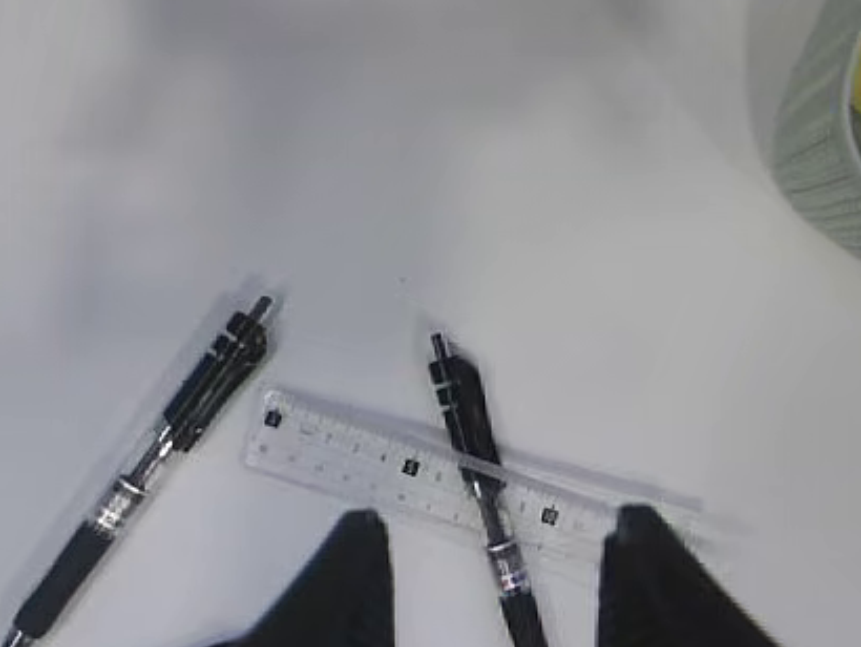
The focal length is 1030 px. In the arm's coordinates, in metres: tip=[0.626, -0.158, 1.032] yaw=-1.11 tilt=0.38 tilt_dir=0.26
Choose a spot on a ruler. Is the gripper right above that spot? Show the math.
Ruler: pixel (351, 454)
Going straight down, the gripper lands at: (423, 359)
Gap right in the picture ≈ -0.024 m
Gap up in the picture ≈ -0.033 m
Picture right, in the arm's axes = (cos(yaw), sin(yaw)) = (cos(-1.11), sin(-1.11)) = (0.445, -0.896)
Picture up, in the arm's axes = (-sin(yaw), cos(yaw)) = (0.896, 0.445)
Move = gap right × picture right + gap up × picture up = -0.024 × (0.445, -0.896) + (-0.033) × (0.896, 0.445) = (-0.040, 0.007) m
Goal = tip + move = (0.626, -0.158) + (-0.040, 0.007) = (0.586, -0.151) m
Length of the move = √((-0.040)² + 0.007²) = 0.041 m
Lined up (within 0.02 m)? 0.041 ≥ 0.02, so no
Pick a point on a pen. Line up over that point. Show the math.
Pen: pixel (238, 349)
Going straight down, the gripper lands at: (423, 359)
Gap right in the picture ≈ -0.061 m
Gap up in the picture ≈ 0.005 m
Picture right, in the arm's axes = (cos(yaw), sin(yaw)) = (cos(-1.11), sin(-1.11)) = (0.445, -0.896)
Picture up, in the arm's axes = (-sin(yaw), cos(yaw)) = (0.896, 0.445)
Move = gap right × picture right + gap up × picture up = -0.061 × (0.445, -0.896) + 0.005 × (0.896, 0.445) = (-0.023, 0.057) m
Goal = tip + move = (0.626, -0.158) + (-0.023, 0.057) = (0.603, -0.101) m
Length of the move = √((-0.023)² + 0.057²) = 0.061 m
Lined up before moving (within 0.02 m)? 0.061 ≥ 0.02, so no
